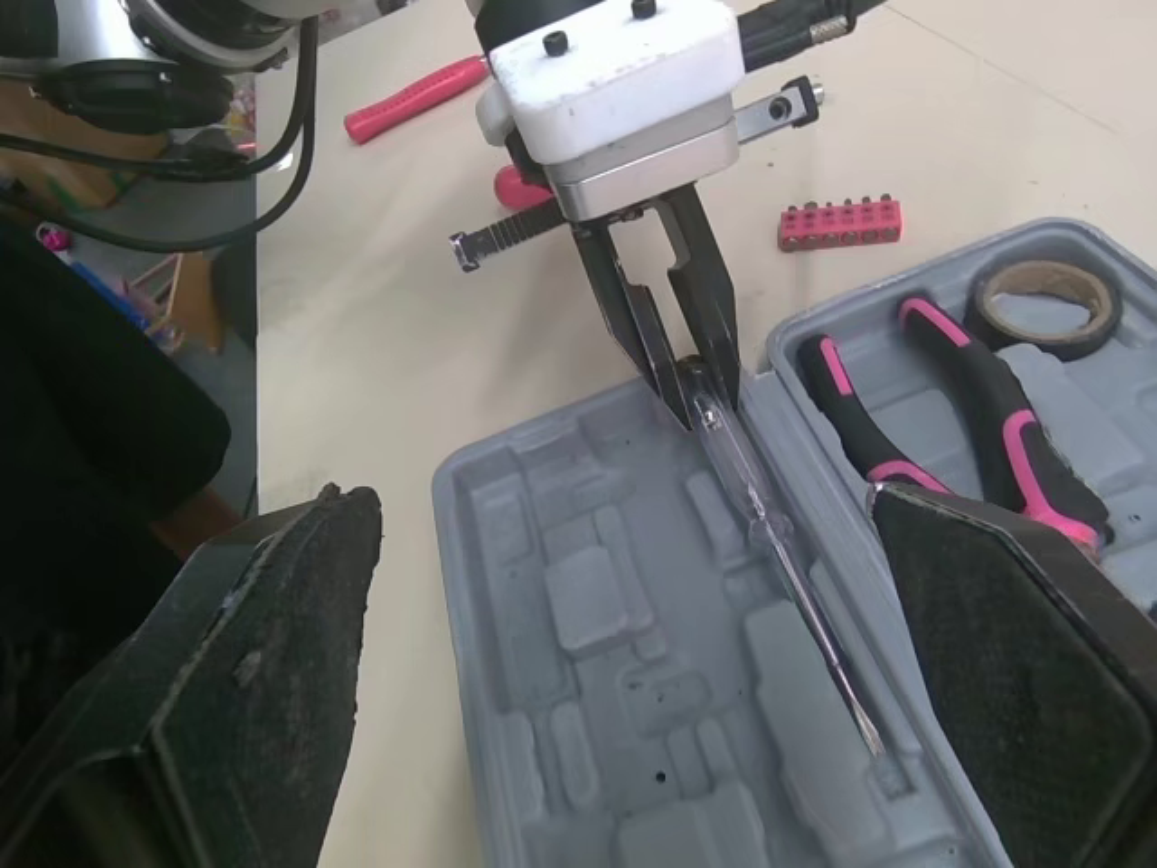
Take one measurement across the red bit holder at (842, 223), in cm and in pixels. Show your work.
Real span ≈ 4.8 cm
Endpoints: (778, 229), (900, 218)
Span in pixels = √((900 − 778)² + (229 − 218)²) = 122 px
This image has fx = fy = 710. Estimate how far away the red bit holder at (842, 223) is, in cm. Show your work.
Distance from the camera = focal length × real span / span in pixels = 710 × 4.8 / 122 = 27.9 cm
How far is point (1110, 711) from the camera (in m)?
0.056
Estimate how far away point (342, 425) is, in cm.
32.4
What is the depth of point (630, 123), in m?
0.142
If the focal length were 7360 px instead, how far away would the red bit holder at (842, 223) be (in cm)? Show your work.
Distance from the camera = focal length × real span / span in pixels = 7360 × 4.8 / 122 = 289.6 cm
